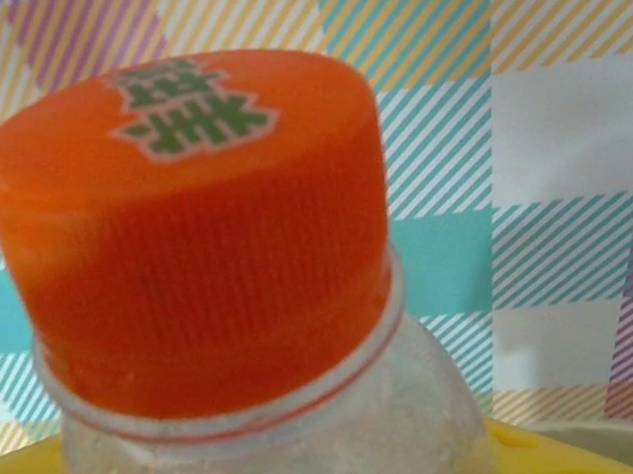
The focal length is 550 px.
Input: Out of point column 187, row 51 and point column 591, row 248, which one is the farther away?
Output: Point column 591, row 248.
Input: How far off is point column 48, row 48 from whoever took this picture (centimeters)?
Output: 31.1 cm.
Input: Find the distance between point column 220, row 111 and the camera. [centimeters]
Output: 6.0 cm.
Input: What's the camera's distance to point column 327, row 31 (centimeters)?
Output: 30.1 cm.
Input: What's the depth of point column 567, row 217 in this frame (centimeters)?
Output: 36.0 cm.
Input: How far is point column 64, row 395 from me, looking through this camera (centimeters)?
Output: 6.0 cm.
